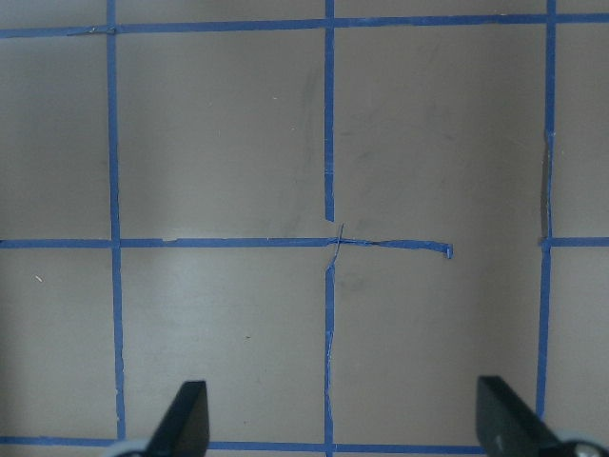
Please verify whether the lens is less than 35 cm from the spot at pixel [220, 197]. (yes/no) No
